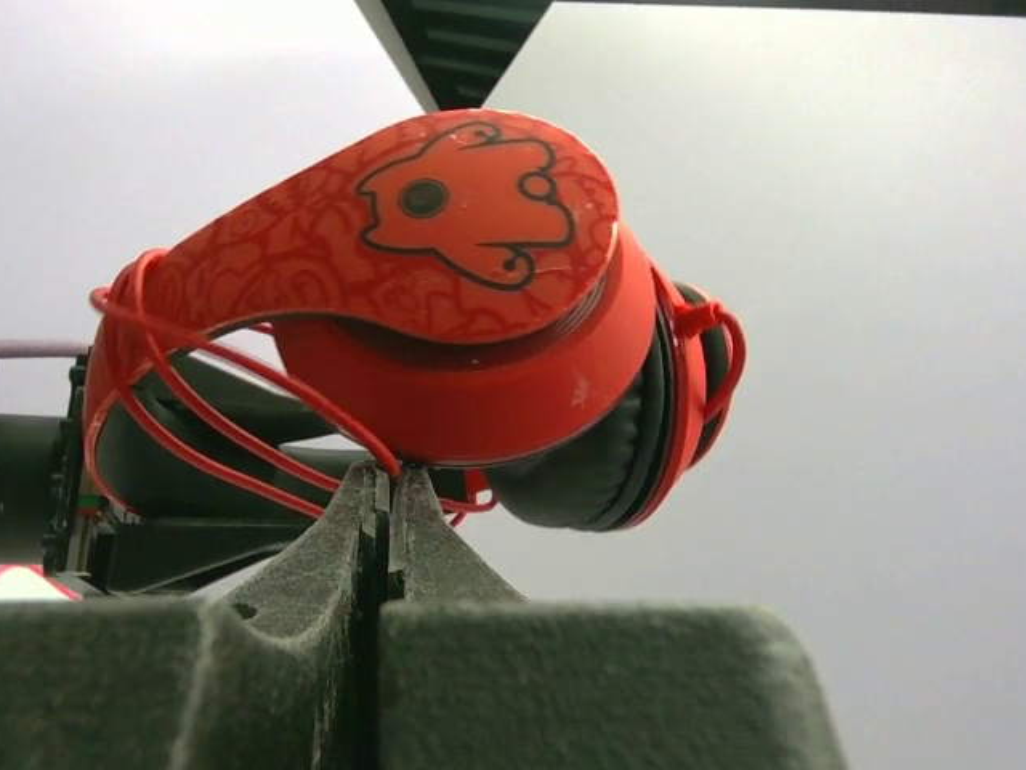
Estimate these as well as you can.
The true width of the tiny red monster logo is 1.6 in.
